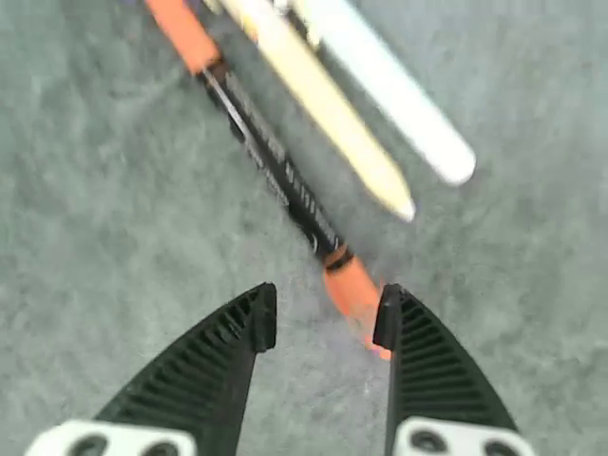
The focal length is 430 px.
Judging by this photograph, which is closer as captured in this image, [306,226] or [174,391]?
[174,391]

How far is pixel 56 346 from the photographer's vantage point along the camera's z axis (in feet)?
0.527

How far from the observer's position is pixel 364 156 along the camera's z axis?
0.443 ft

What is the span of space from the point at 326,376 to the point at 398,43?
12.2 cm

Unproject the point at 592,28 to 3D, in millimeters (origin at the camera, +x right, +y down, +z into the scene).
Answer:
(87, -63, 133)

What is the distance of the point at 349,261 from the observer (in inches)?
5.61

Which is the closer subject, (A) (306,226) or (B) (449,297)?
(A) (306,226)

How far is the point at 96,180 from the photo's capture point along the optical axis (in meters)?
0.144

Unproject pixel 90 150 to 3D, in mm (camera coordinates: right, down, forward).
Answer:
(-73, -26, 141)

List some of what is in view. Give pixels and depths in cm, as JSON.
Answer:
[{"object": "pale pen", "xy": [389, 94], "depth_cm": 12.9}, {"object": "cream pen", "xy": [314, 114], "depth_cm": 13.3}]

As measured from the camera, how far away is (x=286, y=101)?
13.8cm

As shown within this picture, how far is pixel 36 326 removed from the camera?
15.8cm

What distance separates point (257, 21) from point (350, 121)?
0.039 meters

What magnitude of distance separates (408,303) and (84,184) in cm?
11.2

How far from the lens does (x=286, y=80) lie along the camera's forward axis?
13.0cm

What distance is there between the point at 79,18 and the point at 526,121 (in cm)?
14.4

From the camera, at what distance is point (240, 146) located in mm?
142

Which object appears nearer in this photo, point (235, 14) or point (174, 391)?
point (174, 391)
